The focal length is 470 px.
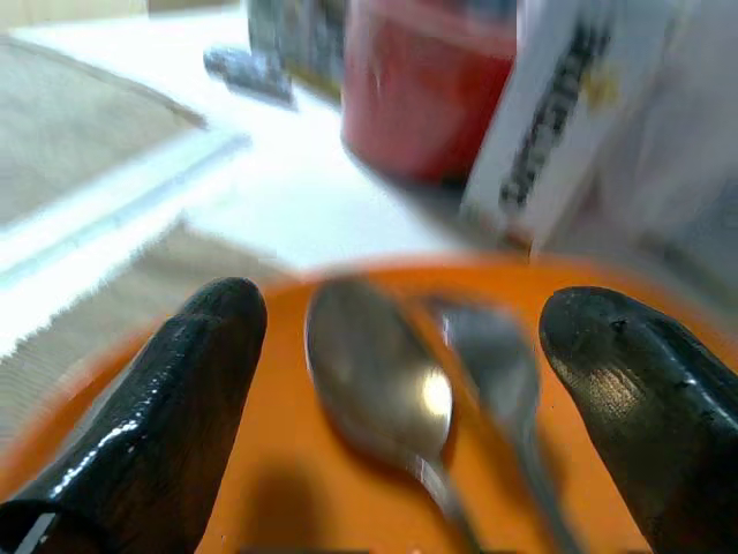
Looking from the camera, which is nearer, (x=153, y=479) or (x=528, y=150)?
(x=153, y=479)

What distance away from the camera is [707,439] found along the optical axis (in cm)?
6.0

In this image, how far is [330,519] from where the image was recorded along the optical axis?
0.10 metres

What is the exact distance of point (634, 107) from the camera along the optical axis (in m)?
0.17

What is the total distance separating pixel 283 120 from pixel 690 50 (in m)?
0.20

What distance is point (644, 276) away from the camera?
231 millimetres

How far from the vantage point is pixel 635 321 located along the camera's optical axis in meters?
0.08

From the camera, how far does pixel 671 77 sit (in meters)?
0.18

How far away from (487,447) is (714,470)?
0.217 feet

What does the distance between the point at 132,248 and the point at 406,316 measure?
0.322ft

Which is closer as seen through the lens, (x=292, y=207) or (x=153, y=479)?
(x=153, y=479)

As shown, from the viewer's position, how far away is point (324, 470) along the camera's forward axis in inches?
4.30

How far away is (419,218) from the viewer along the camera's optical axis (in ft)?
0.74

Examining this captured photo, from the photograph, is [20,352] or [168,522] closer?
[168,522]

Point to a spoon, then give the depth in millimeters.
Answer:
(376, 380), 126 millimeters

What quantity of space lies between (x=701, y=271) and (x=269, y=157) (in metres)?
0.23

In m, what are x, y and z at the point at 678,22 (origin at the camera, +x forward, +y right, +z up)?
(0.151, 0.102, 0.080)

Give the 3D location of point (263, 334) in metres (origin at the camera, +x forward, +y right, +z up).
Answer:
(0.097, -0.021, -0.013)
